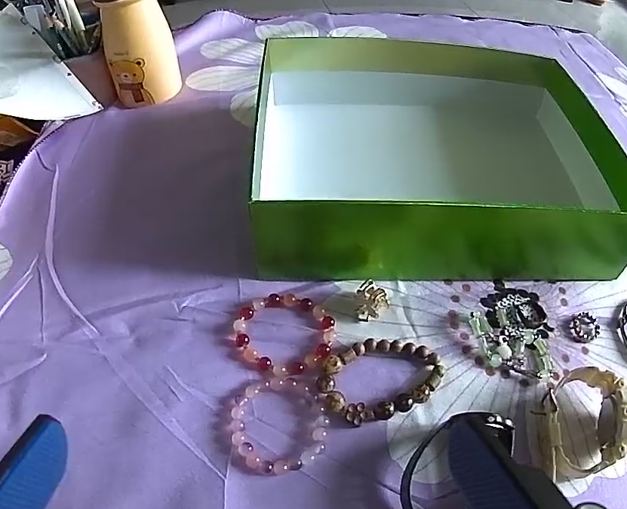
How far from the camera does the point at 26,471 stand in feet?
0.254

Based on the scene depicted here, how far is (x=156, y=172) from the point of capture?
0.369m

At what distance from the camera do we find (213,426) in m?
0.241

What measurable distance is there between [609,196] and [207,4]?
1758mm

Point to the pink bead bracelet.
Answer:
(279,426)

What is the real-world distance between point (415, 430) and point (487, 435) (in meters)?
0.157

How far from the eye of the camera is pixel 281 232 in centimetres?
26.5

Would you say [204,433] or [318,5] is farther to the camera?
[318,5]

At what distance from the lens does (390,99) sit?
1.382 feet

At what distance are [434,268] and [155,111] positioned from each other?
308 mm

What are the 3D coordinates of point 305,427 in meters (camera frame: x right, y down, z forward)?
(-0.003, 0.095, 0.243)

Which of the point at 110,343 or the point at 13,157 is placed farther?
the point at 13,157

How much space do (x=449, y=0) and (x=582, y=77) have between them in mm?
1507

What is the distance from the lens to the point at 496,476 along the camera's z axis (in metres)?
0.087

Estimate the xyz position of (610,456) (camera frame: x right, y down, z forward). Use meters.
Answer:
(0.174, 0.109, 0.206)

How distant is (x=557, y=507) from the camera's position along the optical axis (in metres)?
0.070

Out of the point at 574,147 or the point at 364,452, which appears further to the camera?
the point at 574,147

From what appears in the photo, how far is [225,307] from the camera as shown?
0.289 meters
